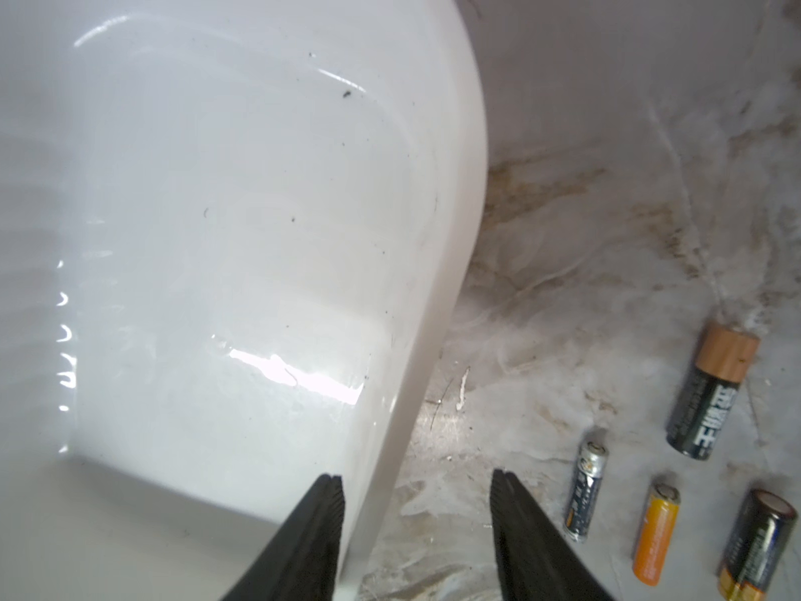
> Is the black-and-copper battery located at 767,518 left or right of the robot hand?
Right
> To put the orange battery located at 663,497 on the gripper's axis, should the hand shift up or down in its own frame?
Down
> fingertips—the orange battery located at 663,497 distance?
Roughly 0.115 m
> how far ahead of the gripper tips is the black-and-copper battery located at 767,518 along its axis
Roughly 0.023 m
